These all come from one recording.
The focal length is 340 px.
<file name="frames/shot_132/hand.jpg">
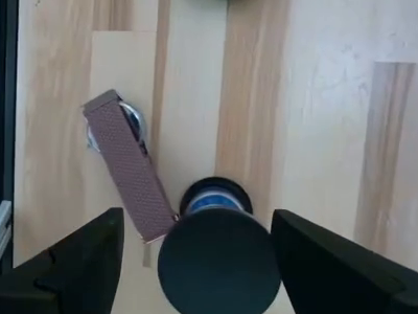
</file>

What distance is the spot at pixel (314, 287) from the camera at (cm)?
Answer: About 8.4 cm
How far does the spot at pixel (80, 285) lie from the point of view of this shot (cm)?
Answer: About 6.5 cm
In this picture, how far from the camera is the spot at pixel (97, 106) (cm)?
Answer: About 20.7 cm
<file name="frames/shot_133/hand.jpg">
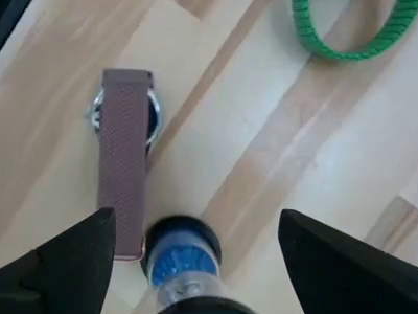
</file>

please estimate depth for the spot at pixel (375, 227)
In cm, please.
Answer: About 21.4 cm
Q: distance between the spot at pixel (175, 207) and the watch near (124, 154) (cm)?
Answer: About 4.7 cm
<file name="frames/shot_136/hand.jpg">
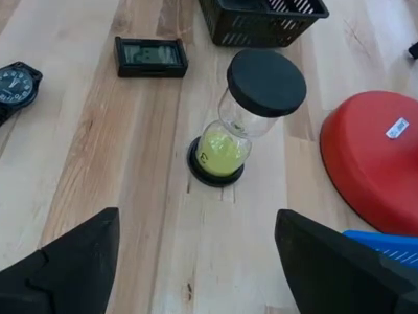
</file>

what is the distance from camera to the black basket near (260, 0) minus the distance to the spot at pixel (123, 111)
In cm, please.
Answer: About 14.0 cm
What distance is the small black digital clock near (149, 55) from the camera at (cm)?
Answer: About 30.1 cm
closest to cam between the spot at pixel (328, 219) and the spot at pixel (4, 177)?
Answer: The spot at pixel (4, 177)
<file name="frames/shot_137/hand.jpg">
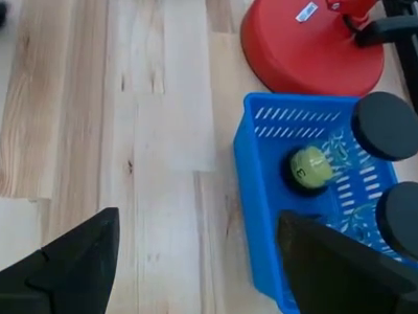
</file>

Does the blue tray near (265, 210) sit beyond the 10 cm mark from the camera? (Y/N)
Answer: Y
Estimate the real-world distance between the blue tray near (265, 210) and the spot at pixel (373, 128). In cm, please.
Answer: About 8.2 cm
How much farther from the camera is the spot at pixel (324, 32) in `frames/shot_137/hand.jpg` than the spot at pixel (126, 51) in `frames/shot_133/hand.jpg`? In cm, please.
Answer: 16.9 cm
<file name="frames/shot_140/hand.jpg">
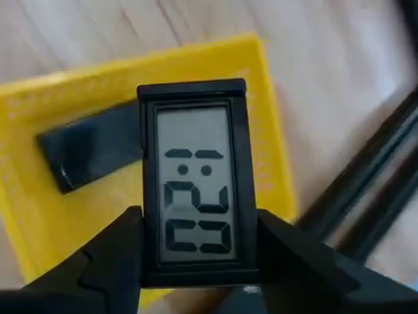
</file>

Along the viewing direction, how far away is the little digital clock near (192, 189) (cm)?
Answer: About 9.6 cm
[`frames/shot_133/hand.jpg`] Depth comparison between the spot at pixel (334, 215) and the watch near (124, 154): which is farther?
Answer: The spot at pixel (334, 215)
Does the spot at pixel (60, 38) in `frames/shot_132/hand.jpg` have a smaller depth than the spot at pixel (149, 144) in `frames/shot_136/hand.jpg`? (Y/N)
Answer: Y
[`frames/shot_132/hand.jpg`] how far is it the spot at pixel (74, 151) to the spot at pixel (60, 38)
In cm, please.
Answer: About 7.7 cm
